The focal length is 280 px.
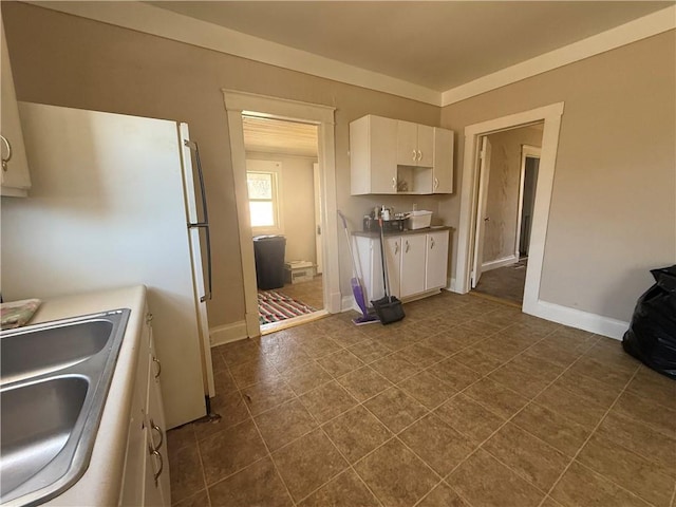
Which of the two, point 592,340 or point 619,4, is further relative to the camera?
point 592,340

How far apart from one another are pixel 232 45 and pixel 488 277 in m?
4.47

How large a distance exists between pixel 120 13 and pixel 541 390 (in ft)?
12.5

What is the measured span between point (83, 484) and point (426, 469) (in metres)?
1.41

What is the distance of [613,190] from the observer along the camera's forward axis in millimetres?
2453

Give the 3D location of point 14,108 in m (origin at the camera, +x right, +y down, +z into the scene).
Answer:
(-1.20, -0.54, 1.05)

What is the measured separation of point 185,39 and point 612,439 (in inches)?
148

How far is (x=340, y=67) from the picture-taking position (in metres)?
2.86

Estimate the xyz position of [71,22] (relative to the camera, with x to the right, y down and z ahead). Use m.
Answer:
(-1.73, -1.50, 1.83)

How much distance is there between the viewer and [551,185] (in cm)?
280

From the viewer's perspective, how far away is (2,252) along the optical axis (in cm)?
113

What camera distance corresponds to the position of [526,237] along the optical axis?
19.4 ft

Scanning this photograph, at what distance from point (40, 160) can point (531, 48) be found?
12.2ft

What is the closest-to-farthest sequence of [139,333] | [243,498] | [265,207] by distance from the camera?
[139,333] → [243,498] → [265,207]

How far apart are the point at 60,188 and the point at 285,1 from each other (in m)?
1.84

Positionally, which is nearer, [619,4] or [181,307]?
[181,307]

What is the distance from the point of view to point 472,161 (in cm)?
350

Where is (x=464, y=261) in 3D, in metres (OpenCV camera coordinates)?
(1.67, 0.11, 3.73)

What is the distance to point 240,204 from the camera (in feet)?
8.27

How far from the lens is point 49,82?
1.81 m

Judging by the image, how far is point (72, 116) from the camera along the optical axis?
1.22 metres

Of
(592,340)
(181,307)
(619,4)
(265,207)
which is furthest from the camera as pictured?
(265,207)

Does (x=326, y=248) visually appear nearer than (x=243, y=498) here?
No
